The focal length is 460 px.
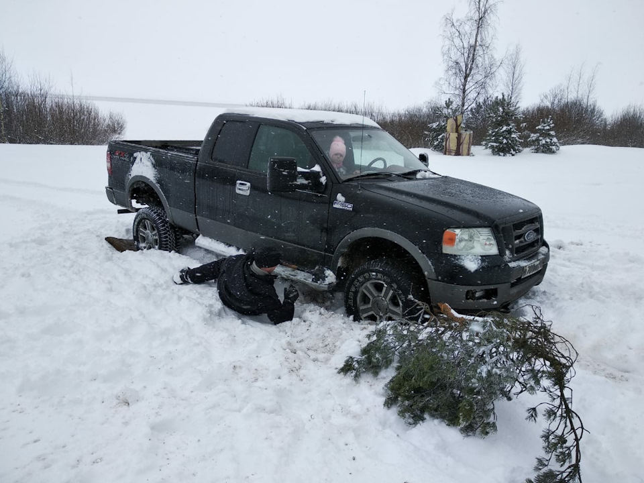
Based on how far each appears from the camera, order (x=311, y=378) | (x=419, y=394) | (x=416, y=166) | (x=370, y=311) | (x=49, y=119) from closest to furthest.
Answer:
(x=419, y=394) → (x=311, y=378) → (x=370, y=311) → (x=416, y=166) → (x=49, y=119)

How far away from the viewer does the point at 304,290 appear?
532cm

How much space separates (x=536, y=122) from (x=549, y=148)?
2846mm

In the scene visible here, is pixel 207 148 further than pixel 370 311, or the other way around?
pixel 207 148

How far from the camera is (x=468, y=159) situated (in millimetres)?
17562

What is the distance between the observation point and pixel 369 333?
12.3 feet

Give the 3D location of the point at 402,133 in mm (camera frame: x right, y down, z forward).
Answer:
(4076, -5429, 23266)

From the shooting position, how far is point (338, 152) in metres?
4.51

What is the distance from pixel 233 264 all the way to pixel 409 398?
228 centimetres

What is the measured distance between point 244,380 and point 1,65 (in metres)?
28.6

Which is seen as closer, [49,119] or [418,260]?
[418,260]

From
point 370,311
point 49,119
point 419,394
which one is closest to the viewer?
point 419,394

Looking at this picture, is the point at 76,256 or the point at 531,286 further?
the point at 76,256

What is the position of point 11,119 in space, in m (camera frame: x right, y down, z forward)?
(-15.16, -5.94, 22.50)

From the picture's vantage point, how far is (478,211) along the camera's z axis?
3777mm

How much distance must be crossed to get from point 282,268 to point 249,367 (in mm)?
1338

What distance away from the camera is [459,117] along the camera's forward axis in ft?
64.0

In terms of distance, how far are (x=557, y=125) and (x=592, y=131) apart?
661 centimetres

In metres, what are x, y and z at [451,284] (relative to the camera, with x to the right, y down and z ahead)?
(1.04, 0.34, 3.71)

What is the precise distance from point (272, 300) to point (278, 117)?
189 cm

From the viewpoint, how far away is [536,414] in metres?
2.61

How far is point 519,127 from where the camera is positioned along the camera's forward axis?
20047mm

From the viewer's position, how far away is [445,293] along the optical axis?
3.75 meters
